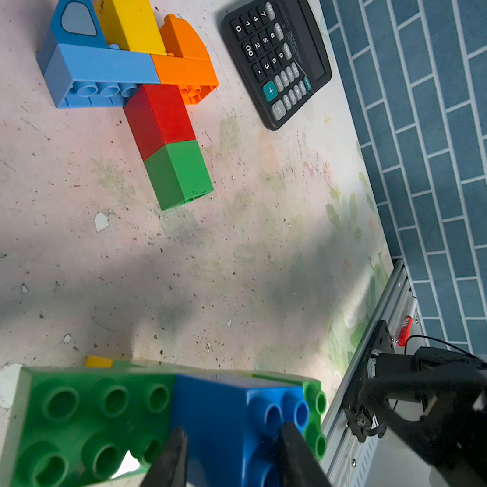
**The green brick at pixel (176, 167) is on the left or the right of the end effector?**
Left.

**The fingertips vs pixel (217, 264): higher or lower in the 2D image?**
Lower.

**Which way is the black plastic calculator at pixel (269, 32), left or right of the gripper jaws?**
Right.

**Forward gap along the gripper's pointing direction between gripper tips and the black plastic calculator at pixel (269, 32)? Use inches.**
13.8in.

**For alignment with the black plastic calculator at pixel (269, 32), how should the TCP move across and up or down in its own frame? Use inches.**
Right by 1.7in, then up by 6.1in.

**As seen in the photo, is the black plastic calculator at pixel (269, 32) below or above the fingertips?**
Above.

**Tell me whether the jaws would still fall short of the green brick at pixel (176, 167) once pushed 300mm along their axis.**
No.

